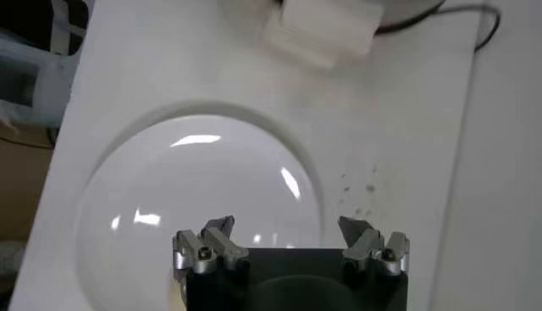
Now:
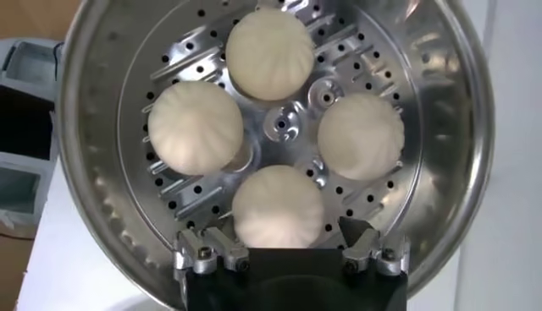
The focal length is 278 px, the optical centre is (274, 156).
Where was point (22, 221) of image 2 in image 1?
[20, 116]
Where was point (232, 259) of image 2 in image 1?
moved
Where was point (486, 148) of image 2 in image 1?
out of view
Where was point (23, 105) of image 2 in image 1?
out of view
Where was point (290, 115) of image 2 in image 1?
out of view
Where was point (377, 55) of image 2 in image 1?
out of view
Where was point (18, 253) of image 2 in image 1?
[10, 161]
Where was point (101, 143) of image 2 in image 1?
out of view
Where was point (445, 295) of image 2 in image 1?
[452, 135]
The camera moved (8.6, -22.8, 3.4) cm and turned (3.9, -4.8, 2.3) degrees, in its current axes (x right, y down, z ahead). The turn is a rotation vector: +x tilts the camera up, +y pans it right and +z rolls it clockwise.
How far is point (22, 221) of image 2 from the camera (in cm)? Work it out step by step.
Match in image 1: (20, 116)
Lens distortion: small
Corrected for the turn = (20, 116) rotated by (-3.9, 4.8, -2.3) degrees = (60, 146)
Shift in y = 146 - 221 = -75 px
Pixels from centre = 146 - 156 = -10 px
Depth = (focal length × move down - pixels from centre × move ahead) / shift = (278 × (-22.8) - (-10) × 3.4) / (-75) = (-6338.4 - (-34)) / (-75) = -6304.4 / (-75) = 84.1 cm
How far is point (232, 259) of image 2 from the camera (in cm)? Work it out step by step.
Match in image 1: it moved, so can't triangulate
Depth by eye ≈ 14.4 cm
